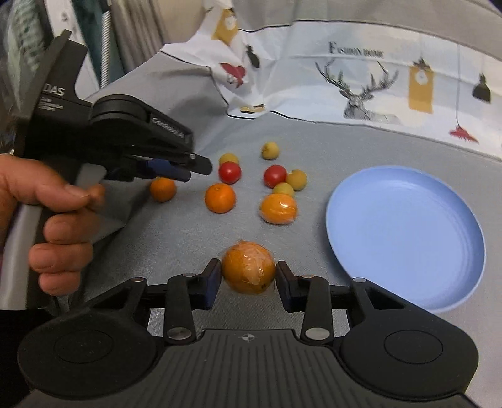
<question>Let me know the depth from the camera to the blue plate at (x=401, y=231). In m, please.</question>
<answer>Its depth is about 0.224 metres.</answer>
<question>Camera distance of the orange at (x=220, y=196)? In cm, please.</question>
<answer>28.3 centimetres from the camera.</answer>
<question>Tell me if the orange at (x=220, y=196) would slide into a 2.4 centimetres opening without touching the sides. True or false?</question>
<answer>false</answer>
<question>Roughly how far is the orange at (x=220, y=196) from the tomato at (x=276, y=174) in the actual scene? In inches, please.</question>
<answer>I'd say 3.0 inches.</answer>
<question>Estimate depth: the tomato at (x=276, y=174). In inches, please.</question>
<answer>11.8 inches, roughly.</answer>
